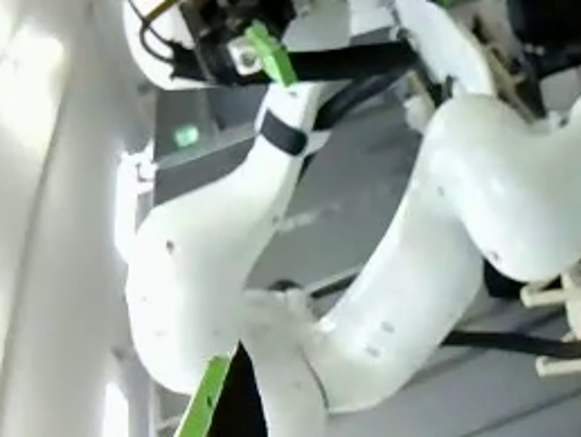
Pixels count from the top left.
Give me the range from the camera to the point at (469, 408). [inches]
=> That's 150.3 inches.
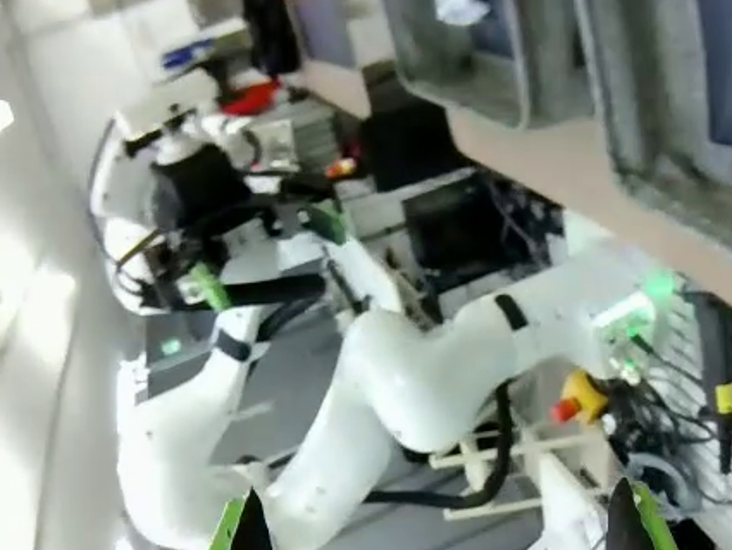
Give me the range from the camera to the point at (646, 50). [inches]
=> That's 15.3 inches.
